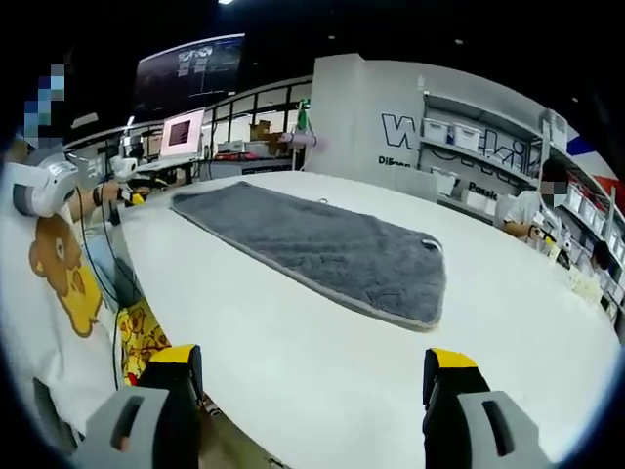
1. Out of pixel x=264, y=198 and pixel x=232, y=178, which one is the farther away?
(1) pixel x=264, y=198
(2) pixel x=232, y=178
2
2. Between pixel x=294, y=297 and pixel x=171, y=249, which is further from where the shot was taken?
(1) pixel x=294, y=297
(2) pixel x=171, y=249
2
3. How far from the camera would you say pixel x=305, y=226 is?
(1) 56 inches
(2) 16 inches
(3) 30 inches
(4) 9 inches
2
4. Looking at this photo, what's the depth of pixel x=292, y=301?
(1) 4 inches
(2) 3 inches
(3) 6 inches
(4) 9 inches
4
